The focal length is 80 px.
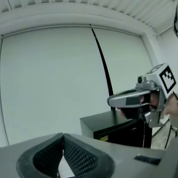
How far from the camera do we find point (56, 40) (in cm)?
122.3

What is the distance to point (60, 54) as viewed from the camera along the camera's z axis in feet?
3.96

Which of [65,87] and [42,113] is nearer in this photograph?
[42,113]

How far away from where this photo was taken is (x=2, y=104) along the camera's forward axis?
71.0 cm

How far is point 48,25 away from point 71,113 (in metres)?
1.64

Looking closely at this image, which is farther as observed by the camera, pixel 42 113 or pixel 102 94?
pixel 102 94

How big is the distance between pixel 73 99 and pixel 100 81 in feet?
1.87

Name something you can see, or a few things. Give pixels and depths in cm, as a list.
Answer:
- fridge [113, 129]: 44.9 cm

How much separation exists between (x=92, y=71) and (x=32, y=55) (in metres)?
1.02

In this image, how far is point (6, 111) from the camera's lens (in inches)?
28.46

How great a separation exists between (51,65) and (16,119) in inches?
38.80

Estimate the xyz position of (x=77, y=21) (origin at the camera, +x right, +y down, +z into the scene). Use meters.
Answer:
(-0.130, -1.344, 1.378)

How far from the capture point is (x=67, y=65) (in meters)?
1.22

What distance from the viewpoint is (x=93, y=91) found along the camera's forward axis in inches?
52.86

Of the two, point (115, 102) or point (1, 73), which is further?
point (1, 73)

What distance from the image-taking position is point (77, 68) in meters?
1.28

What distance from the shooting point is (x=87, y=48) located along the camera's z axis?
4.716 feet

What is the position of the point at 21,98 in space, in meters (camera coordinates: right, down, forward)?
(-0.940, 0.126, 0.857)
